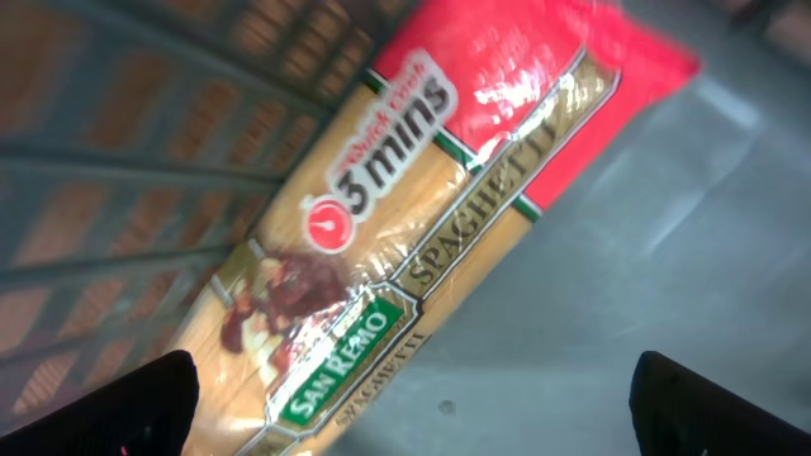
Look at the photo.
Advance the TCP 0.2 metres along its approach direction: would it remain short of the packet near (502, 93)?
(A) Yes
(B) No
Answer: (B)
From the wrist camera view, is the packet on the gripper's left side?
(A) Yes
(B) No
Answer: (B)
Operator here: in the gripper camera, should I jog up or down to aim at the packet?
(A) up
(B) down
Answer: (A)
